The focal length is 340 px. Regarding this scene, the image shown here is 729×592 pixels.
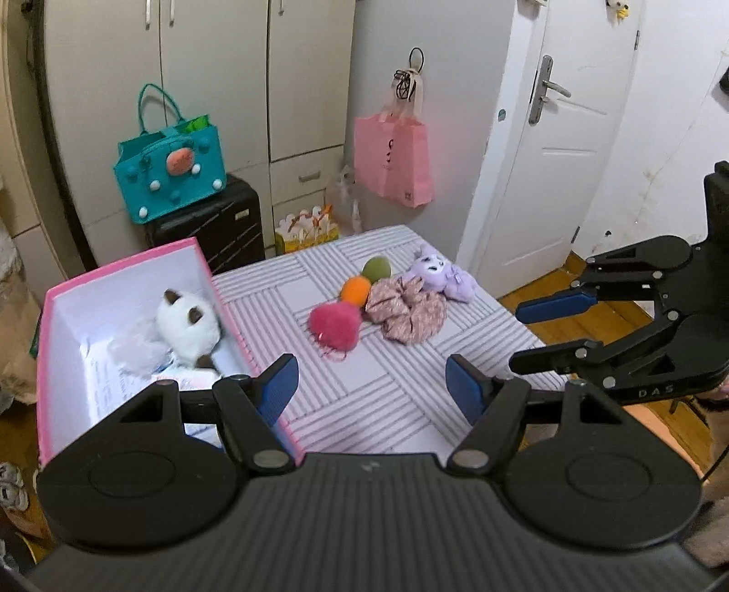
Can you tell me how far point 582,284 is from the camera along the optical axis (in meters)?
0.189

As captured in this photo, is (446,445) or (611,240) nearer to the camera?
(446,445)

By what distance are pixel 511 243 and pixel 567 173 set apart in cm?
37.7

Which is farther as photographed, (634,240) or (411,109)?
(634,240)

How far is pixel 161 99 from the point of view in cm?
72.4

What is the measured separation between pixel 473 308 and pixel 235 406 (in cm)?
42.4

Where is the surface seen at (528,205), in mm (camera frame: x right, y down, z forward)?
(567, -270, 1085)

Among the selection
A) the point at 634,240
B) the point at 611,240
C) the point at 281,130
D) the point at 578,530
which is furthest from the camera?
the point at 611,240

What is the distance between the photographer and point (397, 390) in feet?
1.158

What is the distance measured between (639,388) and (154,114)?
1090mm

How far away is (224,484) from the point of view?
46mm

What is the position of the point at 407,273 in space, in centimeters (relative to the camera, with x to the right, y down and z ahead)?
(5.4, -1.1, 46.6)

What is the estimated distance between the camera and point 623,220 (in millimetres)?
1294

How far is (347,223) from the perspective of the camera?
1.352 meters

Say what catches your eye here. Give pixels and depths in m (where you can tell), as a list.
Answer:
- green ball [377,269]: 0.454 m
- orange ball [356,290]: 0.419 m
- pink paper bag [394,157]: 1.003 m
- striped table [378,401]: 0.341 m
- white plush cat [189,326]: 0.314 m
- pink box [55,328]

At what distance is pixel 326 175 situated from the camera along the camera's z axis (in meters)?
1.327

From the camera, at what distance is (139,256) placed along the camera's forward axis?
0.312 m

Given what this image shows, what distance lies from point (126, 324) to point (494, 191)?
0.953 metres
